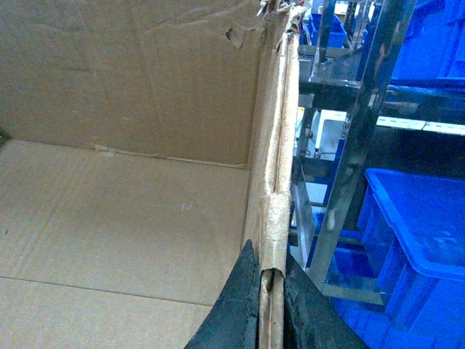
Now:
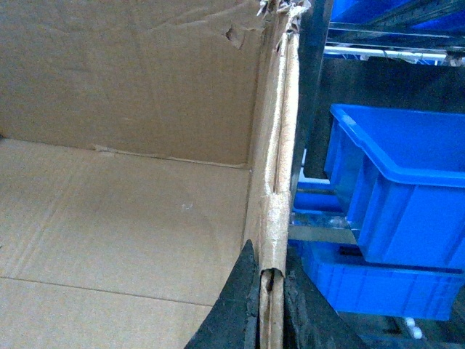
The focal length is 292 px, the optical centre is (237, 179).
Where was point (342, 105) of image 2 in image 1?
[377, 169]
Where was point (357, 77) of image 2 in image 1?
[393, 145]
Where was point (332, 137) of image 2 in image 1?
[366, 199]
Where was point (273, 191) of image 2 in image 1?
moved
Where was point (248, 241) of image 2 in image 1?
on the gripper
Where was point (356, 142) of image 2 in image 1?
[389, 221]
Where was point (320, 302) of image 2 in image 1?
on the gripper
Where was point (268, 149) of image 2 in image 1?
on the gripper
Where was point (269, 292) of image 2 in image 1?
on the gripper
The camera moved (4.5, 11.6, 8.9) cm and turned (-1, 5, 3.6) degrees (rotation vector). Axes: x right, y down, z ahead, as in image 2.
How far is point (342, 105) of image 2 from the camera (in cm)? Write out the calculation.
Match in image 1: (377, 169)
Lens distortion: small
Corrected for the turn = (377, 169) rotated by (1, -5, -3.6) degrees = (346, 157)
Shift in y = 157 - 105 = 52 px
Pixels from centre = 157 - 179 = -22 px
Depth = (focal length * move down - pixels from centre * move ahead) / shift = (292 * 11.6 - (-22) * 8.9) / 52 = (3387.2 - (-195.8)) / 52 = 3583 / 52 = 68.9 cm
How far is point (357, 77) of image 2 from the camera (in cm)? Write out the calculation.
Match in image 1: (393, 145)
Lens distortion: small
Corrected for the turn = (393, 145) rotated by (1, -5, -3.6) degrees = (360, 133)
Shift in y = 133 - 77 = 56 px
Pixels from centre = 133 - 179 = -46 px
Depth = (focal length * move down - pixels from centre * move ahead) / shift = (292 * 11.6 - (-46) * 8.9) / 56 = (3387.2 - (-409.4)) / 56 = 3796.6 / 56 = 67.8 cm
